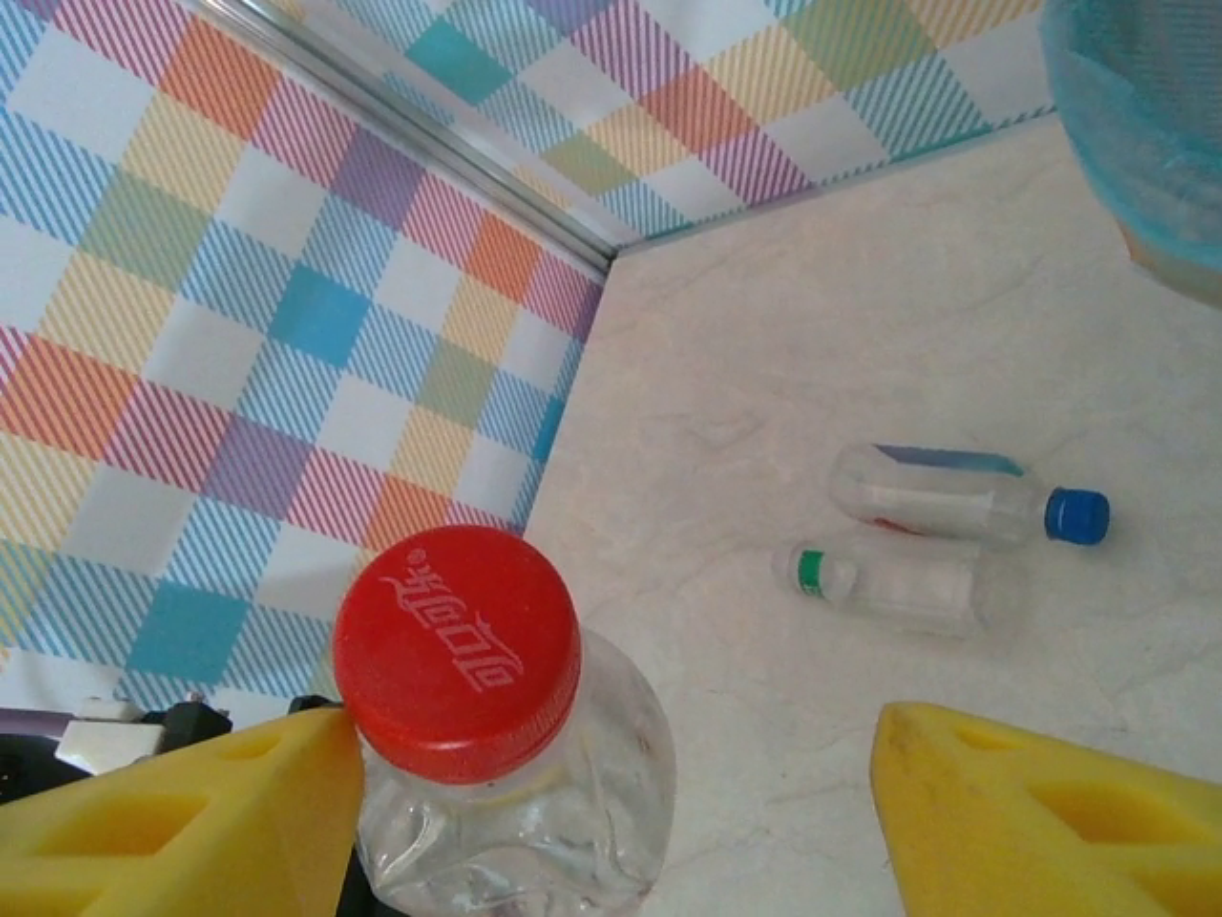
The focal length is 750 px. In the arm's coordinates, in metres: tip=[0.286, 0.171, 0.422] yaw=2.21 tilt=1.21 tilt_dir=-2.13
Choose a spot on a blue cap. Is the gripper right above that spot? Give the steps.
Blue cap: at (1079, 516)
Going straight down, the gripper lands at: (614, 744)
Gap right in the picture ~ -0.001 m
Gap up in the picture ~ 0.181 m
Picture right, in the arm's axes = (cos(yaw), sin(yaw)) = (cos(2.21), sin(2.21)) = (-0.597, 0.803)
Picture up, in the arm's axes = (-sin(yaw), cos(yaw)) = (-0.803, -0.597)
Move = gap right * picture right + gap up * picture up = -0.001 * (-0.597, 0.803) + 0.181 * (-0.803, -0.597) = (-0.145, -0.109) m
Target = tip + move = (0.286, 0.171) + (-0.145, -0.109) = (0.141, 0.062) m
Length of the move = sqrt((-0.145)**2 + (-0.109)**2) = 0.181 m
Lined up (within 0.02 m)? 0.181 >= 0.02, so no
